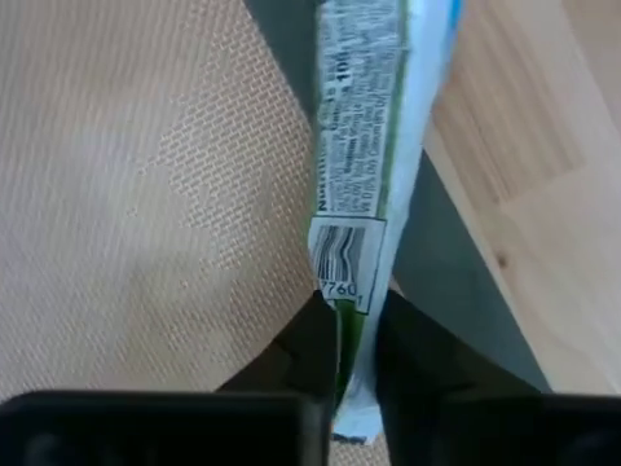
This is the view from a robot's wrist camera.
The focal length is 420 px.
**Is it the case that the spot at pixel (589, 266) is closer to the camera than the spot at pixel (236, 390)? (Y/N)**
N.

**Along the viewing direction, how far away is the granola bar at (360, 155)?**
3.7 inches.

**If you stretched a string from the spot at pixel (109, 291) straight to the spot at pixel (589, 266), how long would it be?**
5.4 inches.

